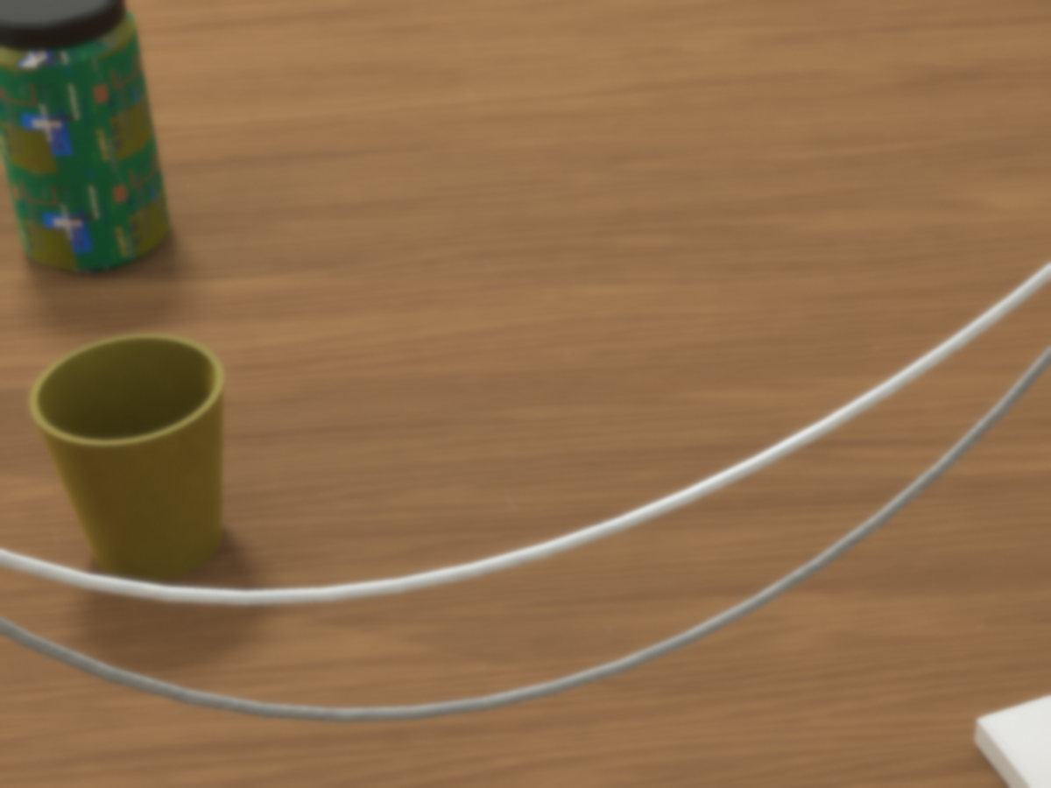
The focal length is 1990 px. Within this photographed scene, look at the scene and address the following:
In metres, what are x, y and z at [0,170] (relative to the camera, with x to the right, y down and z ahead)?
(-0.291, -0.124, 1.099)

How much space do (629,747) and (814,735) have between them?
6.7 centimetres

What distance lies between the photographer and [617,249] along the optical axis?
3.272ft

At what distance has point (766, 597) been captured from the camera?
564mm

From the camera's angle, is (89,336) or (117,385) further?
(89,336)

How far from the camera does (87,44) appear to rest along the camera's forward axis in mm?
938

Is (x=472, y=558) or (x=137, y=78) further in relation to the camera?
(x=137, y=78)

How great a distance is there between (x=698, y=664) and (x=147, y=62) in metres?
0.620

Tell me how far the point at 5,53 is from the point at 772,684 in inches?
18.69

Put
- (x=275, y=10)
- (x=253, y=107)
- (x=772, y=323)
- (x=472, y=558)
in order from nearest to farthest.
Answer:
(x=472, y=558)
(x=772, y=323)
(x=253, y=107)
(x=275, y=10)

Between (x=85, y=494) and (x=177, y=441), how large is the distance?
4.6 centimetres

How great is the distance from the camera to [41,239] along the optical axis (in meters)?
0.992

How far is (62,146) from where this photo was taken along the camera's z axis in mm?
956

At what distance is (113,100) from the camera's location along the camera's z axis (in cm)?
95.5

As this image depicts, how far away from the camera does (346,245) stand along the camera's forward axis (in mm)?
1014

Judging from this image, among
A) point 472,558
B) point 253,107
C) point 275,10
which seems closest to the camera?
point 472,558

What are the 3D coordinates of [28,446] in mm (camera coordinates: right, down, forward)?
(-221, 23, 885)

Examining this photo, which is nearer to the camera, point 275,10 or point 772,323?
point 772,323

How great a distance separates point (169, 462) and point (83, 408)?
0.219ft

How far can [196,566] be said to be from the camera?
80.8cm

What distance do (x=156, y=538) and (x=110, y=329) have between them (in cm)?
20.2

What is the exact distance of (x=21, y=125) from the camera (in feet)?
3.128

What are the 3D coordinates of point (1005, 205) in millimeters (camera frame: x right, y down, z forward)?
(245, -96, 1014)
